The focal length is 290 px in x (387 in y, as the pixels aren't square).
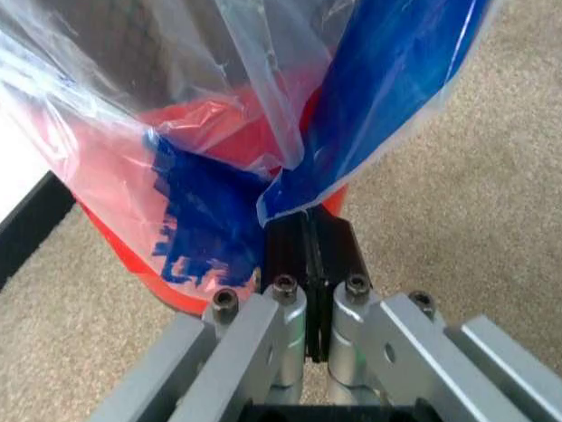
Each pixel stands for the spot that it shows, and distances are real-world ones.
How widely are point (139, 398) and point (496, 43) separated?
43.6cm

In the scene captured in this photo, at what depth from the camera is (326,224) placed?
0.123 metres

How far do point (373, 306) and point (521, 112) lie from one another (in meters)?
0.322

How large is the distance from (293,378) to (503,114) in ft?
1.076

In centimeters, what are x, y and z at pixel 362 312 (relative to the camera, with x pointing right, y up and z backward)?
(2.4, -2.3, -8.8)

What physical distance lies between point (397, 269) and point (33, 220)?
0.457 meters

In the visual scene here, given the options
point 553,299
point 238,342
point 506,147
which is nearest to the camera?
point 238,342

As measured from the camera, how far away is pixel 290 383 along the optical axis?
0.095 m

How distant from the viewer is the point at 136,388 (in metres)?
0.062

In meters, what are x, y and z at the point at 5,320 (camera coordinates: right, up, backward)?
(-0.353, -0.105, -0.368)

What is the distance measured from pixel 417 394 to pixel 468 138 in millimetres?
299

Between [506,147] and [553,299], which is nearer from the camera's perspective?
[553,299]

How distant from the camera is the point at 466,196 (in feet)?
0.919

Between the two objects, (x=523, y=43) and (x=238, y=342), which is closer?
(x=238, y=342)

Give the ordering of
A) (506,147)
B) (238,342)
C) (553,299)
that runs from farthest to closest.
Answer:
(506,147) > (553,299) > (238,342)

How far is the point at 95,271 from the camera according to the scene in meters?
0.367

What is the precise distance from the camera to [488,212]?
0.269 m

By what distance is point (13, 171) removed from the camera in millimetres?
352

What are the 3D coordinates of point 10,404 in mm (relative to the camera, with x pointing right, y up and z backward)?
(-302, -162, -322)

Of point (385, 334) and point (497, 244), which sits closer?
point (385, 334)

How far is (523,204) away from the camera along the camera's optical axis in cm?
26.5

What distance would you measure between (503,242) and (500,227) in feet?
0.035

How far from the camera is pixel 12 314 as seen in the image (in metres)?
0.369
